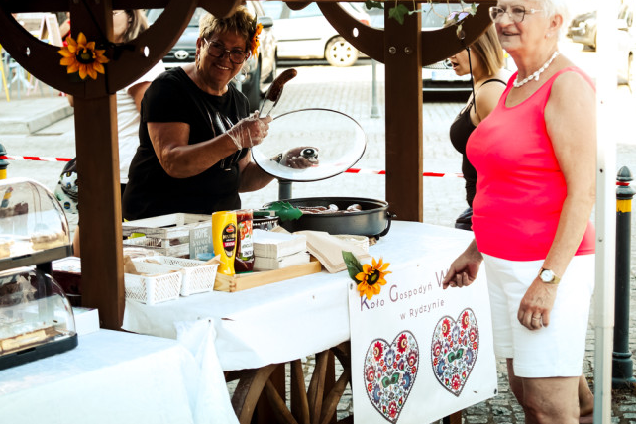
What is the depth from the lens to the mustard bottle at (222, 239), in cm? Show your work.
Edge pixels: (224, 210), (227, 275)
Actual span across the view ≈ 21.3 cm
Span in pixels = √((227 − 224)² + (275 − 210)²) = 65 px
Focal length ≈ 1000 px
Distance = focal length × actual span / span in pixels = 1000 × 21.3 / 65 = 327.7 cm
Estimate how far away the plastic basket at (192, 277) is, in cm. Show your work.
Edge pixels: (155, 259), (218, 261)
Actual span across the view ≈ 20.0 cm
Span in pixels = √((218 − 155)² + (261 − 259)²) = 63 px
Distance = focal length × actual span / span in pixels = 1000 × 20.0 / 63 = 317.5 cm
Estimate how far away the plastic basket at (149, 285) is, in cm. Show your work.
Edge pixels: (124, 282), (182, 282)
Actual span across the view ≈ 17.8 cm
Span in pixels = 182 − 124 = 58 px
Distance = focal length × actual span / span in pixels = 1000 × 17.8 / 58 = 306.9 cm
